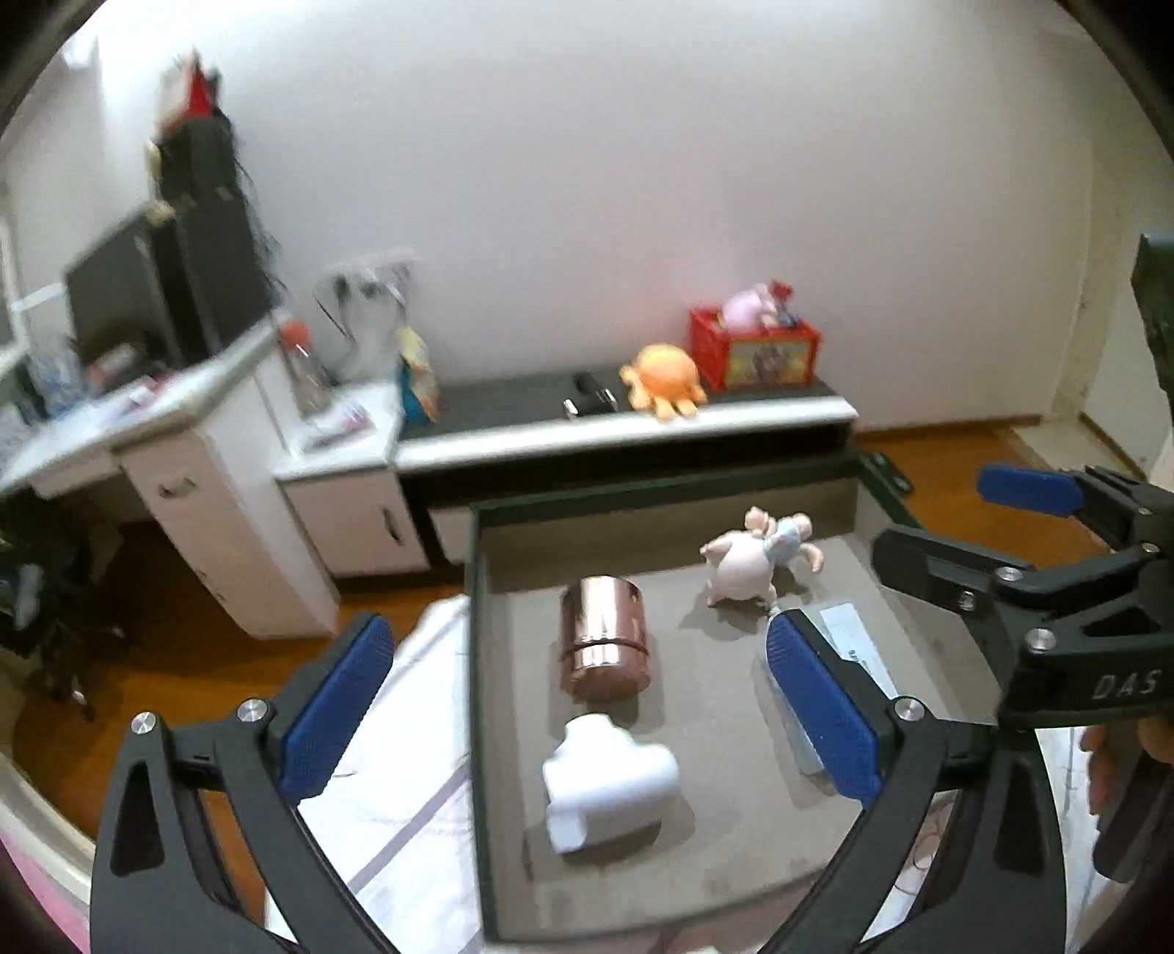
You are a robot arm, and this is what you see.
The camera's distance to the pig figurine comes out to 9.3 inches.
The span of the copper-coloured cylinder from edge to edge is 1.7 inches.
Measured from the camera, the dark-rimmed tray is 8.8 inches away.
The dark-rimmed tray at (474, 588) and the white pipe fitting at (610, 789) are 4.8 inches apart.
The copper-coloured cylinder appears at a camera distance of 8.1 inches.
